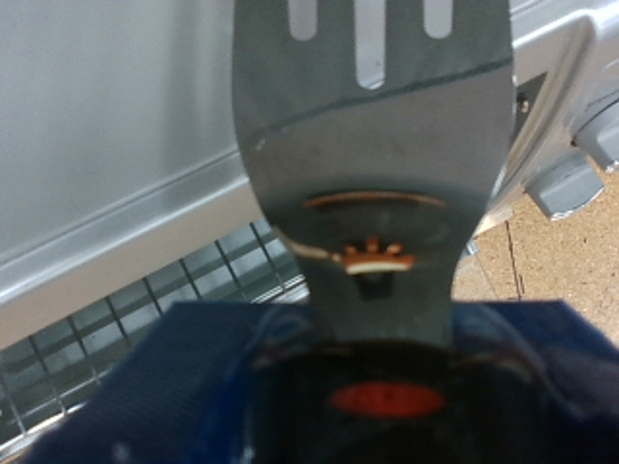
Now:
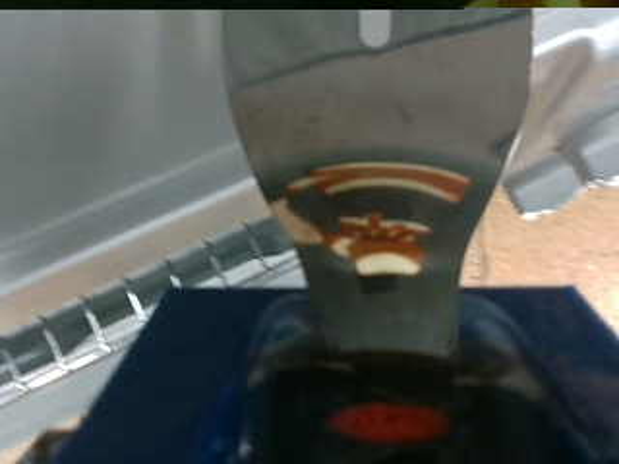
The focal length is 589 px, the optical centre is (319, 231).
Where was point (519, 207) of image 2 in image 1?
[545, 213]
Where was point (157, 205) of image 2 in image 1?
[236, 167]
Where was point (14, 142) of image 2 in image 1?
[122, 117]
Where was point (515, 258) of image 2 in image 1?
[548, 276]
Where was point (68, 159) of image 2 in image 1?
[165, 129]
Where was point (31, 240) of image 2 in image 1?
[136, 197]
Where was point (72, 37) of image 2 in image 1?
[166, 35]
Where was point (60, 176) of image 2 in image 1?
[159, 143]
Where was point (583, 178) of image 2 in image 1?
[600, 163]
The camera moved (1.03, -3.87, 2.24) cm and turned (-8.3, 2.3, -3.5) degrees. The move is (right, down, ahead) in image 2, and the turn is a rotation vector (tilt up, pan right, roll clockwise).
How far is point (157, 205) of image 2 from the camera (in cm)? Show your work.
Match in image 1: (236, 167)
Lens distortion: small
With the camera's turn undone = (236, 167) rotated by (8.3, -2.3, 3.5) degrees = (216, 72)
Shift in y = 72 - 205 = -133 px
Pixels from centre = 72 - 231 = -159 px
Depth = (focal length * move down - pixels from centre * move ahead) / shift = (589 * (-3.87) - (-159) * 2.24) / (-133) = (-2279.43 - (-356.16)) / (-133) = -1923.27 / (-133) = 14.5 cm
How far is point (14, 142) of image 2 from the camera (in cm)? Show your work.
Match in image 1: (122, 117)
Lens distortion: small
With the camera's turn undone = (122, 117) rotated by (8.3, -2.3, 3.5) degrees = (97, 9)
Shift in y = 9 - 142 = -133 px
Pixels from centre = 9 - 231 = -222 px
Depth = (focal length * move down - pixels from centre * move ahead) / shift = (589 * (-3.87) - (-222) * 2.24) / (-133) = (-2279.43 - (-497.28)) / (-133) = -1782.15 / (-133) = 13.4 cm
